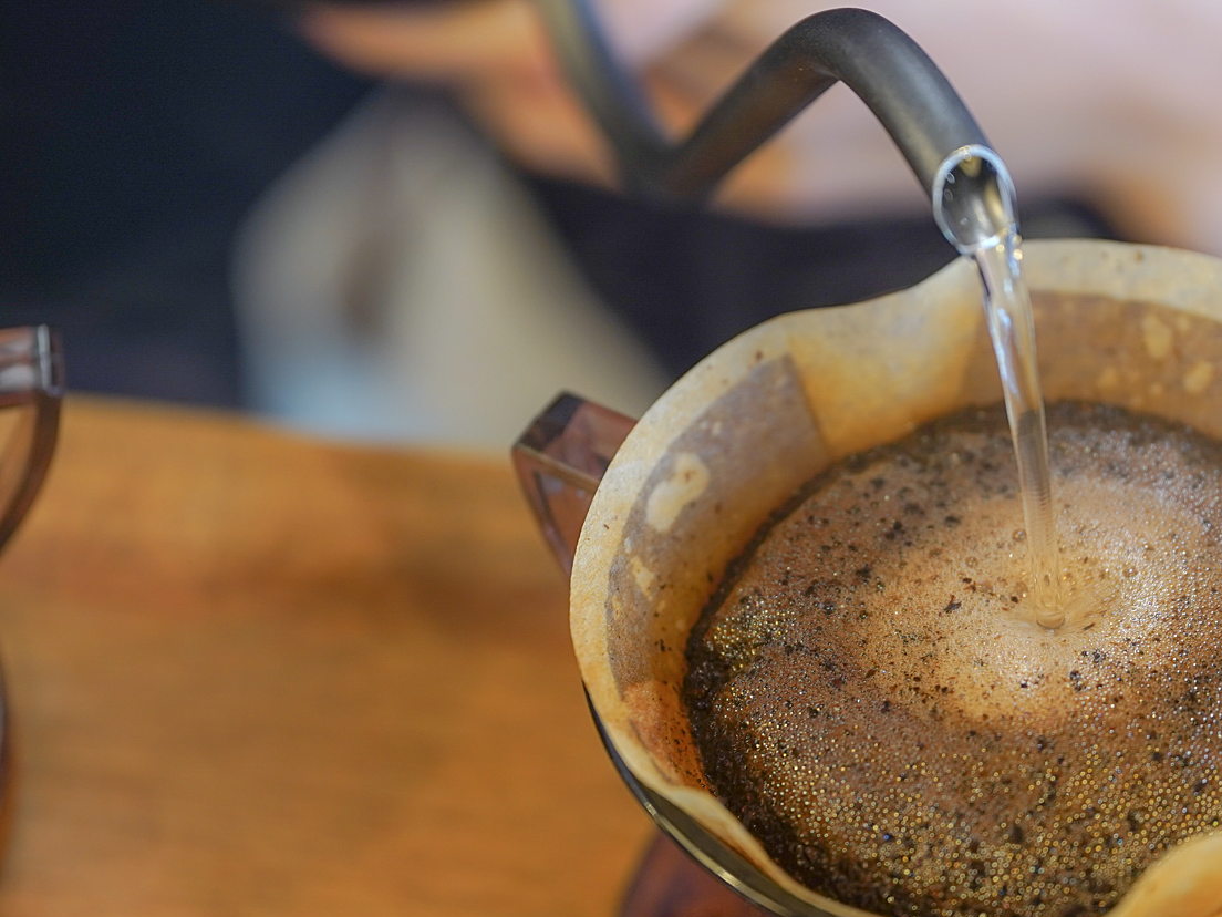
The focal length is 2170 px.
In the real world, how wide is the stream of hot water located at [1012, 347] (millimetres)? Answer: 5 mm
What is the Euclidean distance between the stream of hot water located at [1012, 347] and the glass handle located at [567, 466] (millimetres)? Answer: 66 mm
